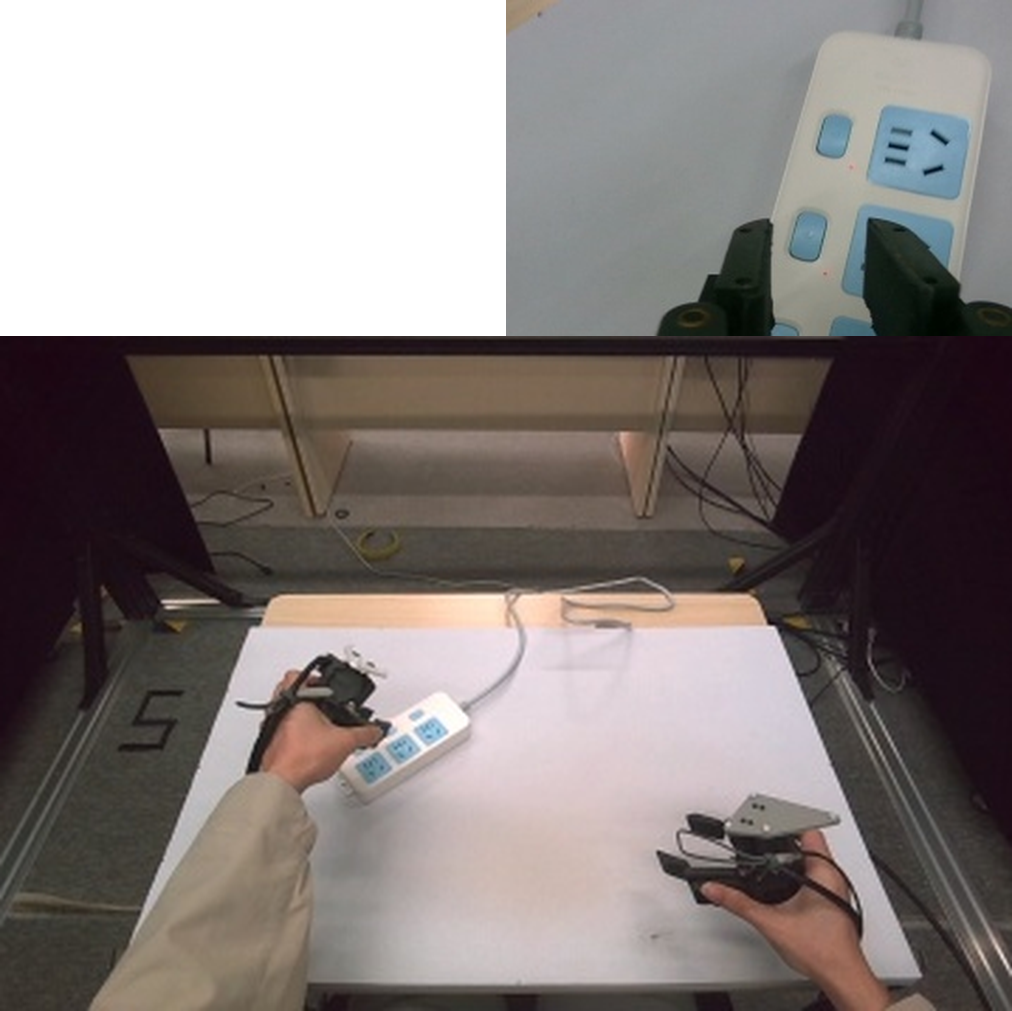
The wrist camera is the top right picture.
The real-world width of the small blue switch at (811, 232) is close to 0.011m.
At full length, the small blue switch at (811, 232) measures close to 0.019m.
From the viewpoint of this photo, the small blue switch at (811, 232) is 0.152m away.
